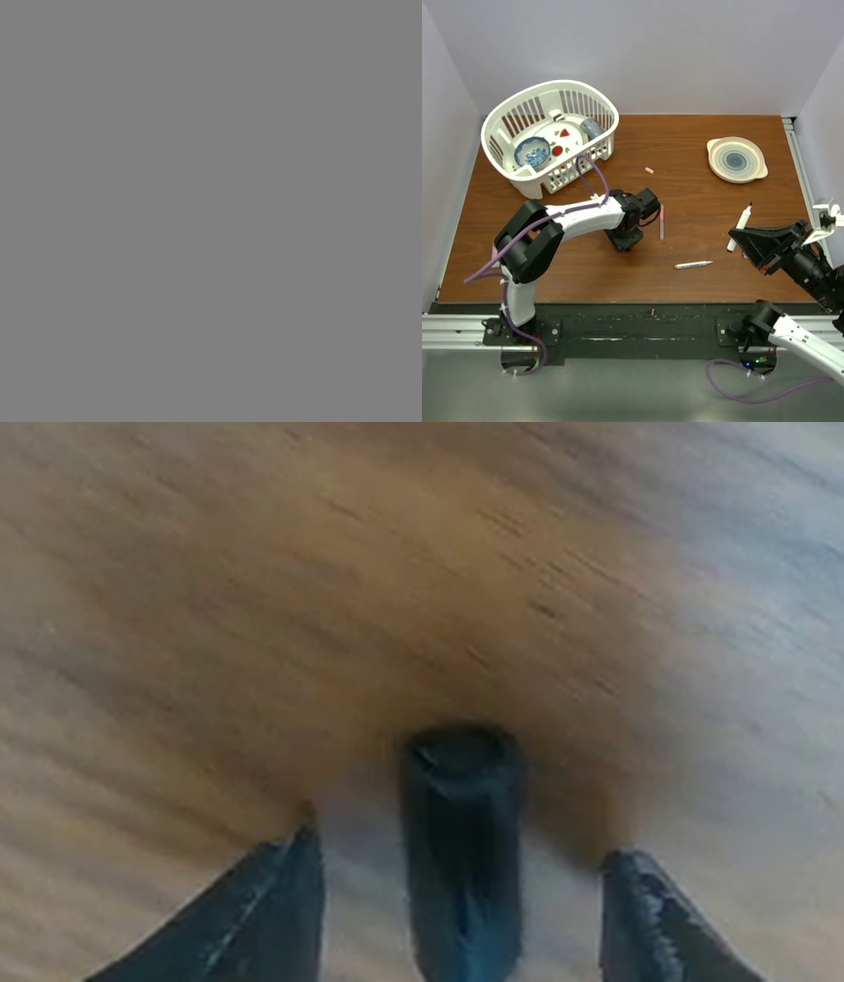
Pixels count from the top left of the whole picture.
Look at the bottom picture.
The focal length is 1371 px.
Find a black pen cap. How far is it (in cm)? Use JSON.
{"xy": [463, 829], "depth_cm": 14.0}
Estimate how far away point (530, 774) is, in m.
0.147
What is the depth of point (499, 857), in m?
0.143
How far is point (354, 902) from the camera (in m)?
0.156
